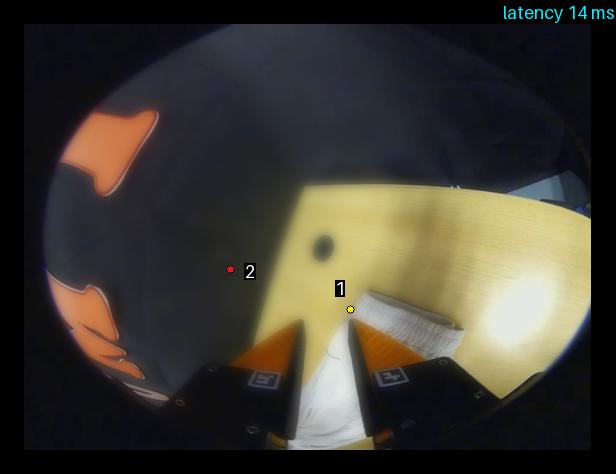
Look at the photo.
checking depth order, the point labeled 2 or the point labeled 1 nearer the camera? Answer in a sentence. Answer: The point labeled 1 is the nearer one.
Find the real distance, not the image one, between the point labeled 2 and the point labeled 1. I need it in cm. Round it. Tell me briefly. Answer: About 23 centimetres.
